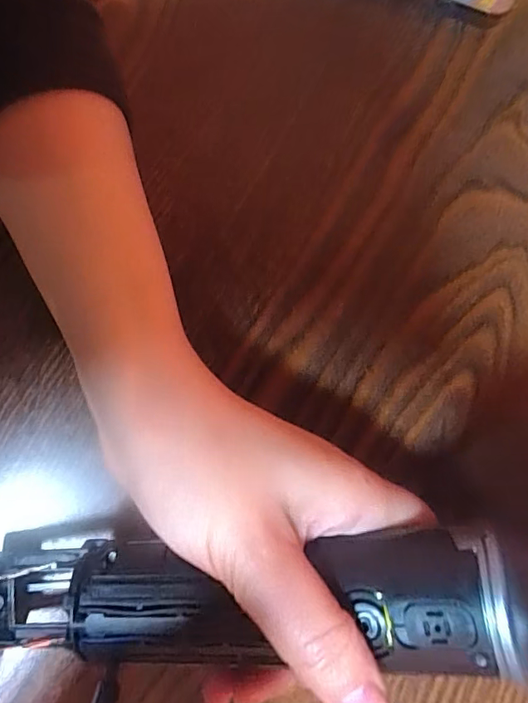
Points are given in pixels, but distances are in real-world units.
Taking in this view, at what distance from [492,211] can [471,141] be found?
36mm

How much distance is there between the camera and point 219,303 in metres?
0.21

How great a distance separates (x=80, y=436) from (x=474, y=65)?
0.26m

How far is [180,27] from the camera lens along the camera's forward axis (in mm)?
218

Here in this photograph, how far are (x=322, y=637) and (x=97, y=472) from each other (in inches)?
4.16

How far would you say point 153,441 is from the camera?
0.468 ft

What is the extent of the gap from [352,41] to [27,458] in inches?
9.70

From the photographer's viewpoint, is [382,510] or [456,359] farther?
[456,359]

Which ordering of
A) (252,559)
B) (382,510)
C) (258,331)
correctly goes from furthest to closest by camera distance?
1. (258,331)
2. (382,510)
3. (252,559)

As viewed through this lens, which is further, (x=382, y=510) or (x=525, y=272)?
(x=525, y=272)

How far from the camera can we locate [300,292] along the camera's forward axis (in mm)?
216

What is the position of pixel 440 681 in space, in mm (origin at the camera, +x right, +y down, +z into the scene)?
(63, 121, 211)

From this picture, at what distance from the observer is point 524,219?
9.24 inches

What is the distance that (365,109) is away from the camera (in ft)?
0.75

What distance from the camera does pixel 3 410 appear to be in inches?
7.52

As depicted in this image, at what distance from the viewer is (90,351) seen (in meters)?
0.15

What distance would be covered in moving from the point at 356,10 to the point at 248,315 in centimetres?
16.7

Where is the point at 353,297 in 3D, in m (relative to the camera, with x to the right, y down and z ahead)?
(0.038, -0.026, 0.219)

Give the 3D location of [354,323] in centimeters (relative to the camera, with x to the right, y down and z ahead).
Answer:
(3.8, -1.4, 21.8)

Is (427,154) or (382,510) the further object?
(427,154)

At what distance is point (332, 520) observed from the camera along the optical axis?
0.15 m

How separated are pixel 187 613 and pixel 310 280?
135 mm

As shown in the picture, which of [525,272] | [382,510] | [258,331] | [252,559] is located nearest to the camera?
[252,559]
